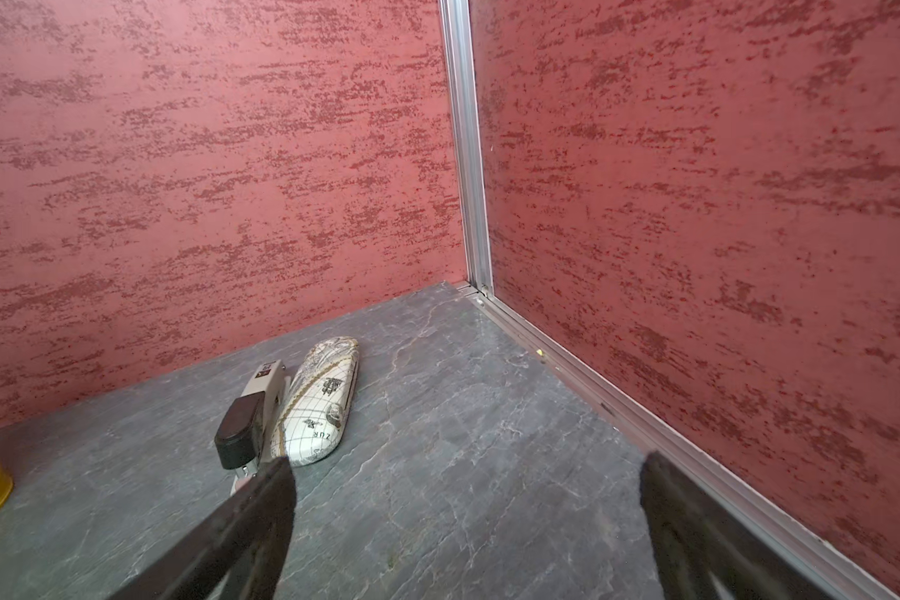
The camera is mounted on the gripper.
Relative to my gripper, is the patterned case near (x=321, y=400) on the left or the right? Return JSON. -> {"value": "left"}
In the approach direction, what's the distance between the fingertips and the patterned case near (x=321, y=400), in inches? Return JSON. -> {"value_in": 7.2}
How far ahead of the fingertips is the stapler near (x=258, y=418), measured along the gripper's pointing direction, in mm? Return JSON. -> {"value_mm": 151}
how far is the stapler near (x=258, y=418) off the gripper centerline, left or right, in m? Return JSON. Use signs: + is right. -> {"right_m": -0.171}
